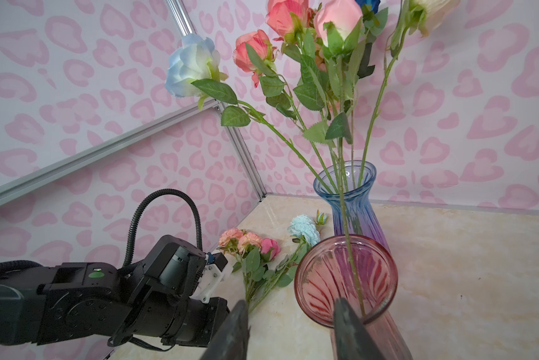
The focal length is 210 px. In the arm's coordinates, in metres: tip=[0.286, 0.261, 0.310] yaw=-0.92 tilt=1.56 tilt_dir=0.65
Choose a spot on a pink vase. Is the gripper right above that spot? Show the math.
Pink vase: at (324, 282)
Spot straight below the gripper: below the image
Offset right in the image ~ 0.000 m
Offset up in the image ~ 0.107 m
Image right, in the arm's axes = (cos(yaw), sin(yaw)) = (cos(-0.92), sin(-0.92)) = (0.606, -0.796)
Image up, in the arm's axes = (-sin(yaw), cos(yaw)) = (0.796, 0.606)
Move = offset right * image right + offset up * image up = 0.000 * (0.606, -0.796) + 0.107 * (0.796, 0.606) = (0.085, 0.065) m
Target = tip + move = (0.286, 0.261) + (0.085, 0.065) = (0.371, 0.326) m
Length of the move = sqrt(0.085**2 + 0.065**2) = 0.107 m
Lined up (within 0.02 m)? 0.107 >= 0.02, so no
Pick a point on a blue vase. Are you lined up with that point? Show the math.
Blue vase: at (364, 225)
Spot straight below the gripper: below the image
Offset right in the image ~ 0.076 m
Offset up in the image ~ 0.224 m
Image right, in the arm's axes = (cos(yaw), sin(yaw)) = (cos(-0.92), sin(-0.92)) = (0.606, -0.796)
Image up, in the arm's axes = (-sin(yaw), cos(yaw)) = (0.796, 0.606)
Move = offset right * image right + offset up * image up = 0.076 * (0.606, -0.796) + 0.224 * (0.796, 0.606) = (0.224, 0.075) m
Target = tip + move = (0.286, 0.261) + (0.224, 0.075) = (0.510, 0.336) m
Length of the move = sqrt(0.224**2 + 0.075**2) = 0.236 m
Lined up (within 0.02 m)? 0.236 >= 0.02, so no
